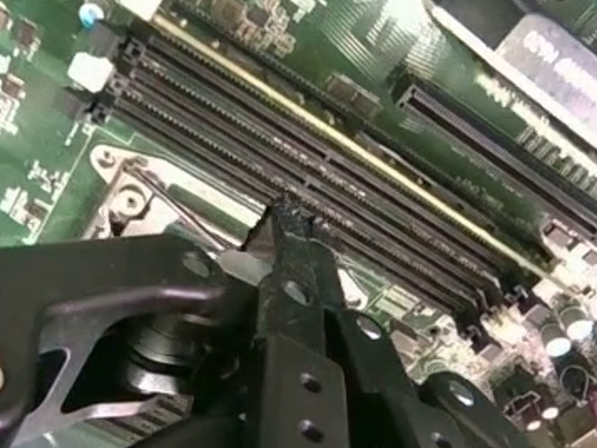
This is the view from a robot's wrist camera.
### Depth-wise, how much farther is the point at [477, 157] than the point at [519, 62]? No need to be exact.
By about 3 inches.

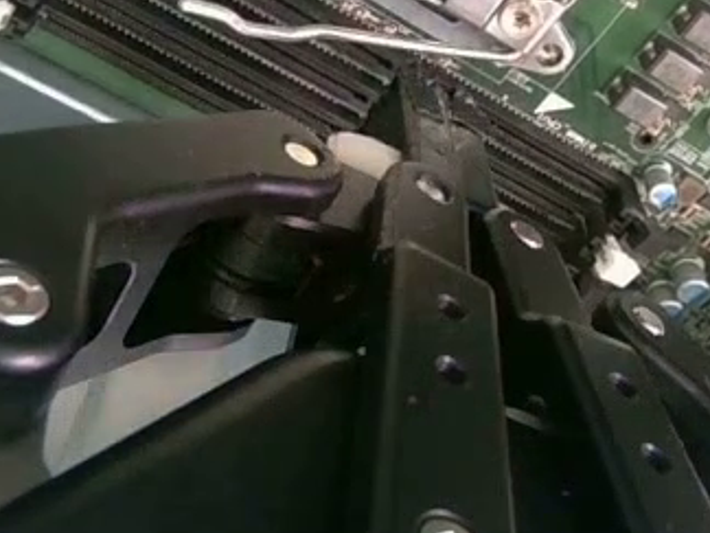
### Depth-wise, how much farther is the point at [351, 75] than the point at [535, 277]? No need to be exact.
By about 3 inches.

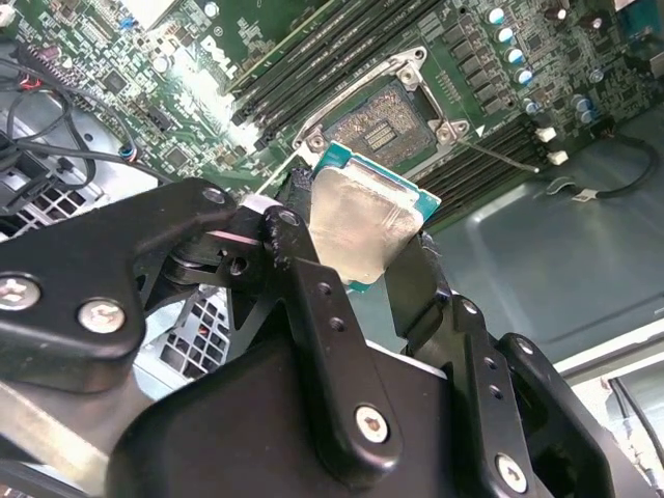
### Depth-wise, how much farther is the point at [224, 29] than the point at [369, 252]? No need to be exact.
By about 3 inches.

